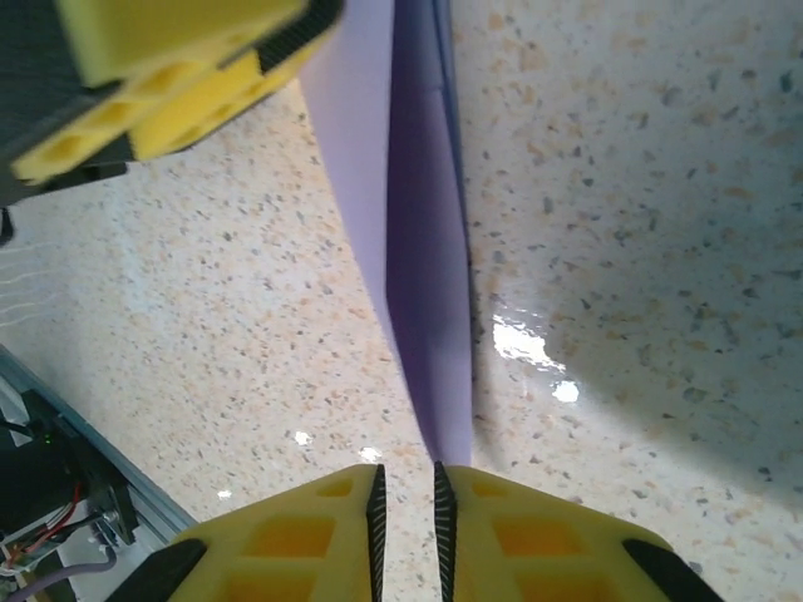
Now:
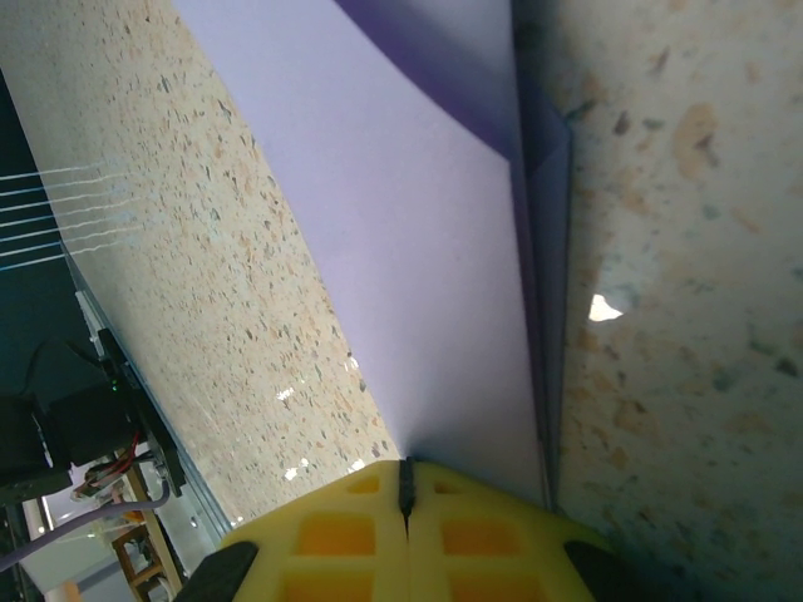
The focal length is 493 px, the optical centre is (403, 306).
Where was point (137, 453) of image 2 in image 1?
[77, 516]
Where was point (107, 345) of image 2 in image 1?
[33, 405]
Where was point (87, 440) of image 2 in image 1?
[19, 500]
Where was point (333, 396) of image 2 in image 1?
[315, 233]
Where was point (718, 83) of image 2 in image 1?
out of view
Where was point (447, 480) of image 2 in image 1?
on the gripper
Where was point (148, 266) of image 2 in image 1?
[103, 252]
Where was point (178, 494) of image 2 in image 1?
[130, 541]
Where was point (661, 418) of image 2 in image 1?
[544, 43]
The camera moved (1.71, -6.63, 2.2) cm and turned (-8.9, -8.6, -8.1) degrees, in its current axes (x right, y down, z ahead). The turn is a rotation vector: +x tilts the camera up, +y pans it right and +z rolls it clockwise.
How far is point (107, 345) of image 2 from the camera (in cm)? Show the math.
Same point in image 1: (33, 405)
Lens distortion: small
Without the rotation = (33, 405) rotated by (8.9, 8.6, 8.1) degrees = (137, 279)
Shift in y = 279 - 345 = -66 px
Pixels from centre = 279 - 306 = -27 px
Depth = (focal length · move down - pixels from centre · move ahead) / shift = (493 · (-6.63) - (-27) · 2.2) / (-66) = (-3268.59 - (-59.4)) / (-66) = -3209.19 / (-66) = 48.6 cm
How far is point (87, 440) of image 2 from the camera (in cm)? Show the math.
Same point in image 1: (19, 500)
Lens distortion: small
Without the rotation = (19, 500) rotated by (8.9, 8.6, 8.1) degrees = (122, 359)
Shift in y = 359 - 440 = -81 px
Pixels from centre = 359 - 306 = 53 px
Depth = (focal length · move down - pixels from centre · move ahead) / shift = (493 · (-6.63) - 53 · 2.2) / (-81) = (-3268.59 - 116.6) / (-81) = -3385.19 / (-81) = 41.8 cm
